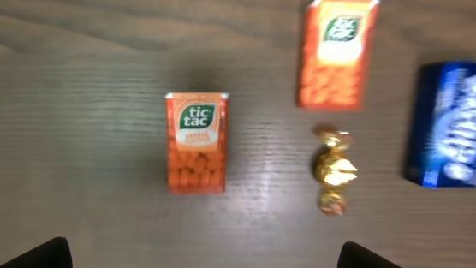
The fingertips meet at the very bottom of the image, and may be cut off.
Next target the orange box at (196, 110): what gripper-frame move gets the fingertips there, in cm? The orange box at (196, 110) is 0.7 cm to the left, 2.4 cm up and 9.1 cm forward.
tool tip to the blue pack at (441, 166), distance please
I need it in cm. I'd put it at 17.1 cm.
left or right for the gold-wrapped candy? Right!
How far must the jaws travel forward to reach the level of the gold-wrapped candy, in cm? Estimated 9.1 cm.
